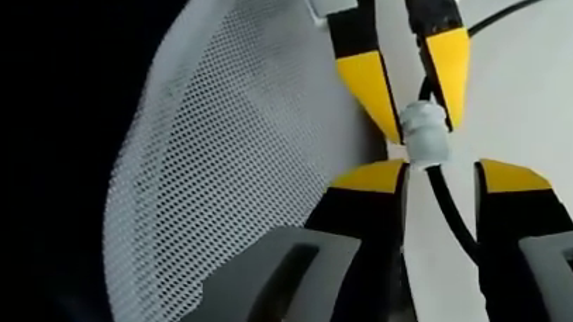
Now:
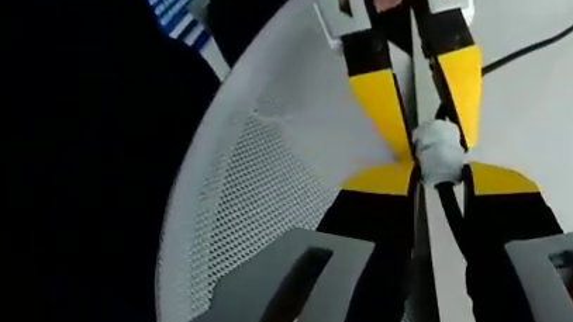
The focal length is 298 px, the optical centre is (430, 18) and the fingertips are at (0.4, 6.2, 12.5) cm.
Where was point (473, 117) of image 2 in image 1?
[460, 100]
